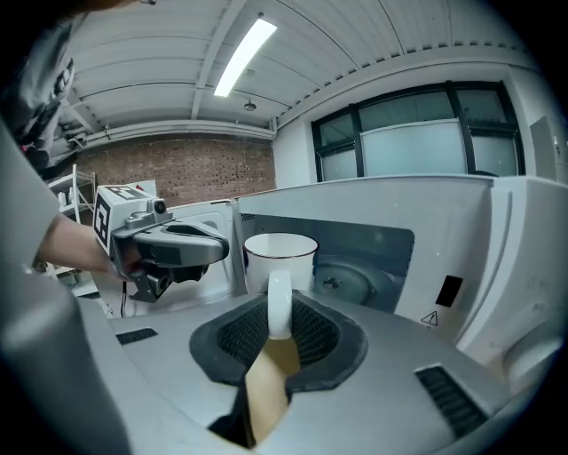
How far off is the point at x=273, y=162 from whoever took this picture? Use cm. 341.6
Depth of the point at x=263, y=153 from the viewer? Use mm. 3184
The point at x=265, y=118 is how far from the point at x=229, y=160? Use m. 1.351
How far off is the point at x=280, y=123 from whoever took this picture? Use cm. 272.6
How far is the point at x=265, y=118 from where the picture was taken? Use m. 2.678
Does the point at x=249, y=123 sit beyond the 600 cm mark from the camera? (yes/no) No
